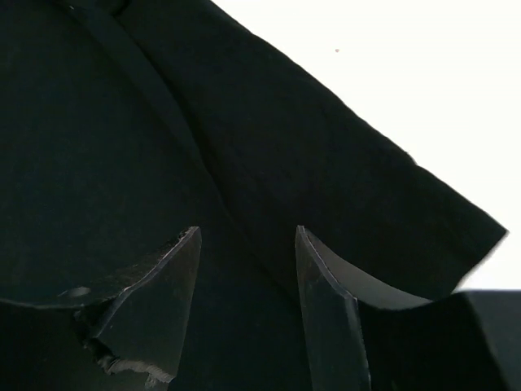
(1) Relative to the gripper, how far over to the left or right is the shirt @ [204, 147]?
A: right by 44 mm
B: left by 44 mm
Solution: B: left by 44 mm
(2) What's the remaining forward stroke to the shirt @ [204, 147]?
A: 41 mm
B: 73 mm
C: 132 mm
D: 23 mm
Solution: C: 132 mm
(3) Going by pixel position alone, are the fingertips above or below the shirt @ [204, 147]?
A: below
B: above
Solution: A: below
